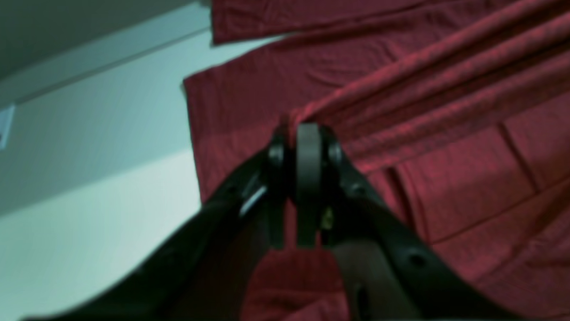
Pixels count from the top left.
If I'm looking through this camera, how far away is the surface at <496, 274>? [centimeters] Close to 20.0 cm.
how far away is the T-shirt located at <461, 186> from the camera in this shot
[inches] 9.1 in from the camera.
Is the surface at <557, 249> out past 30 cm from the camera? No
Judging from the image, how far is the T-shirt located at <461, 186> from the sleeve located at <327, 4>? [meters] It's about 0.257 m.
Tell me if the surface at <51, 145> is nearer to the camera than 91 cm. Yes
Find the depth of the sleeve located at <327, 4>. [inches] Approximately 13.8 in.
